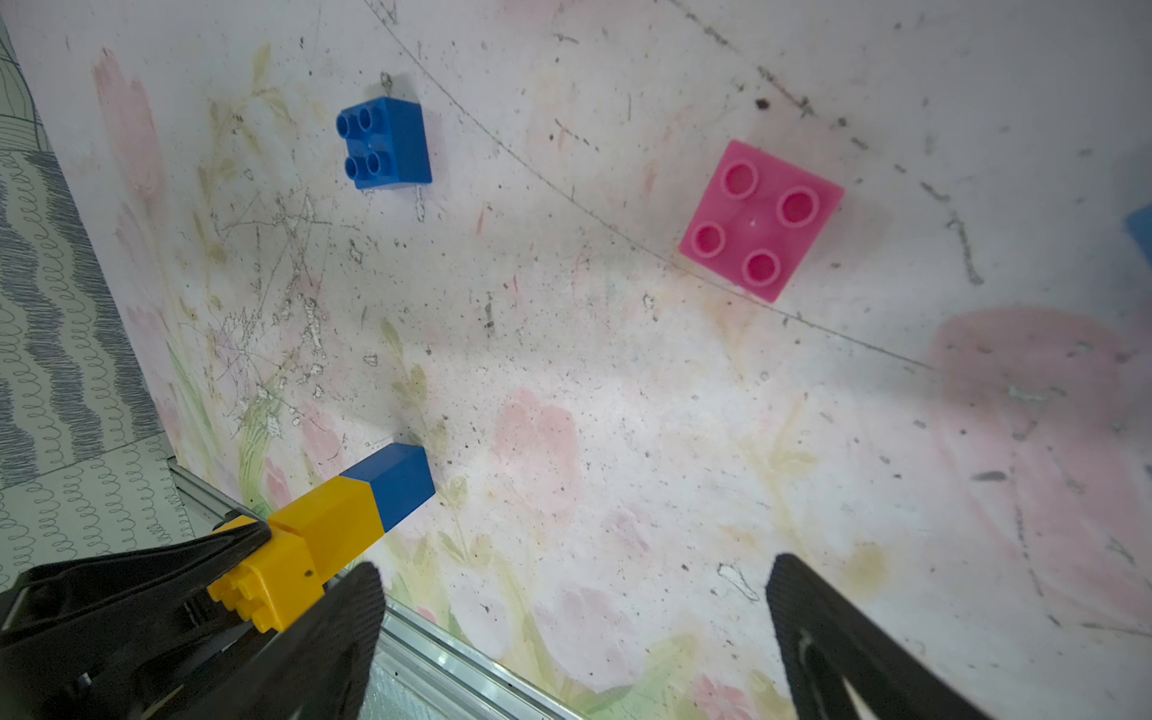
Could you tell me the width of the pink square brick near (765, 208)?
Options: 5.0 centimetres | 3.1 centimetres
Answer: 3.1 centimetres
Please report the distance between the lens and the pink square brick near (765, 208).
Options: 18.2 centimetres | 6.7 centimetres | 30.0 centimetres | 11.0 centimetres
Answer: 11.0 centimetres
